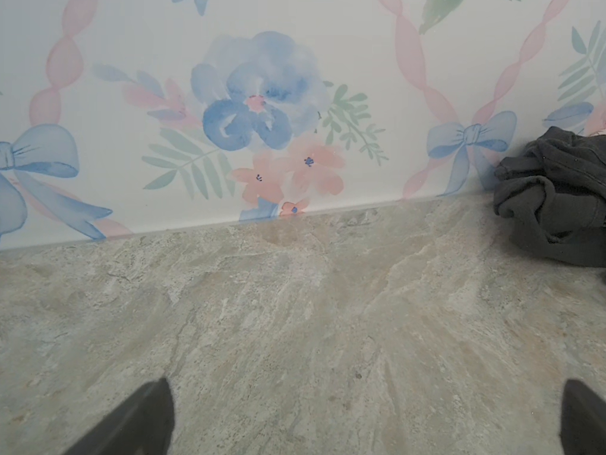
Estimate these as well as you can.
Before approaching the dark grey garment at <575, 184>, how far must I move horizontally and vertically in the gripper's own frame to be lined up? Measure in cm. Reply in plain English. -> In the gripper frame, pointing the fingers straight at the dark grey garment at <575, 184> calls for a shift of 25.3 centimetres right and 13.1 centimetres down.
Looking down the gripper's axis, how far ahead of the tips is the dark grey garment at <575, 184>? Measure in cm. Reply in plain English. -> To be level with the dark grey garment at <575, 184>, the gripper must still advance 34.4 centimetres.
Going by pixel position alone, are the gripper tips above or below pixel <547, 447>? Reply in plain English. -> The gripper tips appear above pixel <547, 447> in the photo.
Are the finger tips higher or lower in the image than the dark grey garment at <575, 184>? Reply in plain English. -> The finger tips are lower in the image.
